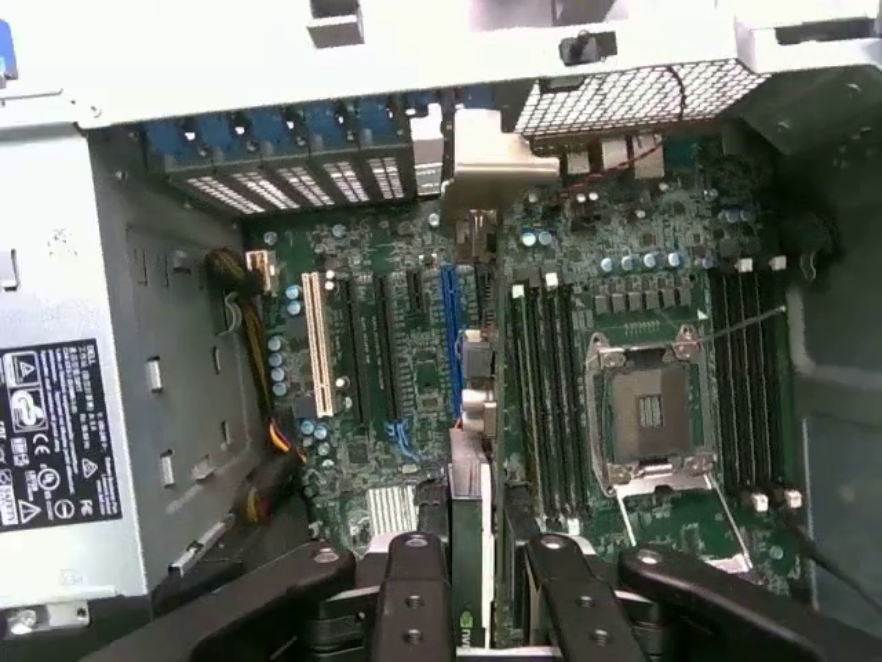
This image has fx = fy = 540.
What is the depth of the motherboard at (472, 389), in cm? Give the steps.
True size ≈ 32.0 cm
Edge pixels: (274, 405), (788, 364)
Apparent size = √((788 − 274)² + (405 − 364)²) = 516 px
Distance from the camera = focal length × true size ÷ apparent size = 540 × 32.0 ÷ 516 = 33.5 cm
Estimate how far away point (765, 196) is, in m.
0.33
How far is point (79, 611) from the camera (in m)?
0.19
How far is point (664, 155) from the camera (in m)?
0.32
